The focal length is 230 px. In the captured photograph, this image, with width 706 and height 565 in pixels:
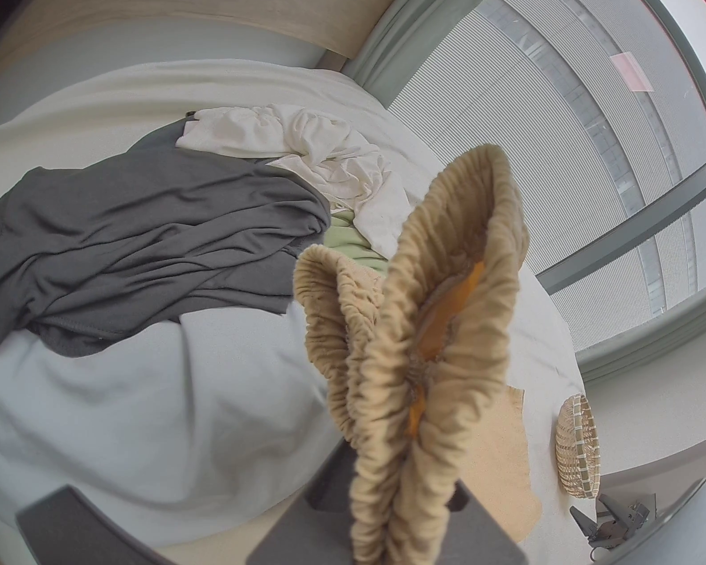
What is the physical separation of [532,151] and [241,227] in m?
1.282

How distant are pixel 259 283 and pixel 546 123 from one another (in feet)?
4.371

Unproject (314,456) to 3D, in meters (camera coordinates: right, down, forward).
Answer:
(-0.032, 0.127, 0.142)

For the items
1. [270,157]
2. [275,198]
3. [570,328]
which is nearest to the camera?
[275,198]

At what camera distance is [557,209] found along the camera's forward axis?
0.919 m

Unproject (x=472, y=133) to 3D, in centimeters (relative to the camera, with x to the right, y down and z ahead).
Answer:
(53.5, -71.7, 89.3)

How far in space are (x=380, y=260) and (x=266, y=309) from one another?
0.554 ft

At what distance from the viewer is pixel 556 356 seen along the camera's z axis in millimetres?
602

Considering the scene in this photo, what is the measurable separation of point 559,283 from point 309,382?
1505 millimetres

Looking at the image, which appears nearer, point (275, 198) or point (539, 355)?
point (275, 198)

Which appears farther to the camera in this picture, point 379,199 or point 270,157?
point 379,199

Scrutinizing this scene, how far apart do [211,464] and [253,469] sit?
0.103 ft

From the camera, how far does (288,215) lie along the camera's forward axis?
0.212m

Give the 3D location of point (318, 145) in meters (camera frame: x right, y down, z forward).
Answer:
(-0.044, -0.165, 0.259)

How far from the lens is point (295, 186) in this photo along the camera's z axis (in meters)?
0.221

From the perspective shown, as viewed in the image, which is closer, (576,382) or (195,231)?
(195,231)

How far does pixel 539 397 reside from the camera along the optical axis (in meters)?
0.386

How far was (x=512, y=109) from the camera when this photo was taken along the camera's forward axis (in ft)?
2.498

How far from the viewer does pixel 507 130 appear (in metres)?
0.825

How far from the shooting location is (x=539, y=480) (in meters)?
0.248

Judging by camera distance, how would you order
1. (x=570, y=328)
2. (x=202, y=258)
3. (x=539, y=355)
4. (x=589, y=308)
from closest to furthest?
(x=202, y=258), (x=539, y=355), (x=589, y=308), (x=570, y=328)

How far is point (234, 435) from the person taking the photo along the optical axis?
0.346ft

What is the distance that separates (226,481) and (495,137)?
1.328m
